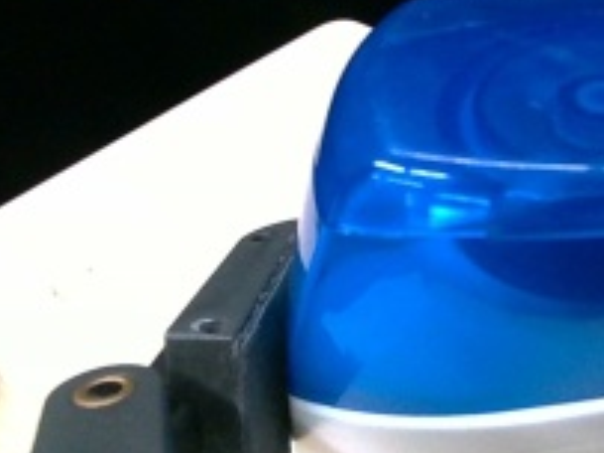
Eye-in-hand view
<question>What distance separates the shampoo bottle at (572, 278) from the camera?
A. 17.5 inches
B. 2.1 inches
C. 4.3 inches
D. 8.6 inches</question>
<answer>B.</answer>
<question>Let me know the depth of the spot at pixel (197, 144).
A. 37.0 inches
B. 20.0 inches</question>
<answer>B.</answer>
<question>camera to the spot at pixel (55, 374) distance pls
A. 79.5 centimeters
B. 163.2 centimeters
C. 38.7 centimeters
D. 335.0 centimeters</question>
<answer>C.</answer>
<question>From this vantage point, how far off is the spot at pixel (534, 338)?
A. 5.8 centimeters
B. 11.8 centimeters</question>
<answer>A.</answer>
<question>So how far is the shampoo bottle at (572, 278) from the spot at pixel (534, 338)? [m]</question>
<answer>0.007 meters</answer>
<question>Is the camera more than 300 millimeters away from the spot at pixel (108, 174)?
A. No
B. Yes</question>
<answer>B.</answer>
